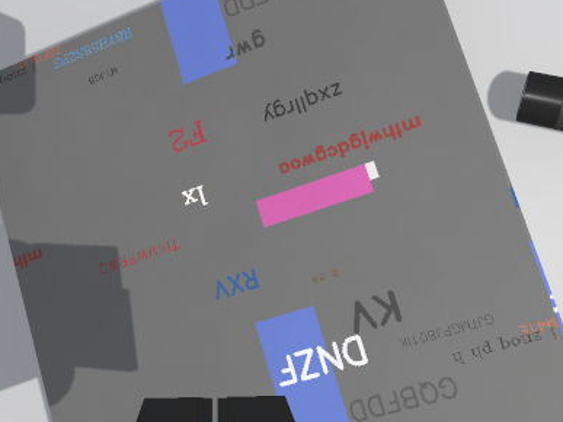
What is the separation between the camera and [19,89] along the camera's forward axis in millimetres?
239

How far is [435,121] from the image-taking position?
0.210 m

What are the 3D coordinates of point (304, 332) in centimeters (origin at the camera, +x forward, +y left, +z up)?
(21.4, -0.6, -3.3)

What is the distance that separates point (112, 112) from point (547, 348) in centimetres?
13.7

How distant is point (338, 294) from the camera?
213mm

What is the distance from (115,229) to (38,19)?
8.9 centimetres

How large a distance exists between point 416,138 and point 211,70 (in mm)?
62

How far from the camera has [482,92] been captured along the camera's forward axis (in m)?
0.231

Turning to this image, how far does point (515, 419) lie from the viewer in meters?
0.202

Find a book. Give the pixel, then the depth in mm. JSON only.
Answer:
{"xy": [298, 246], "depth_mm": 216}

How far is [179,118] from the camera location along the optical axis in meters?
0.226

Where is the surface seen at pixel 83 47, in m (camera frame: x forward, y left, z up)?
(0.235, 0.061, 0.051)

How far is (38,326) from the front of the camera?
0.762ft

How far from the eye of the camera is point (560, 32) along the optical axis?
0.227 meters
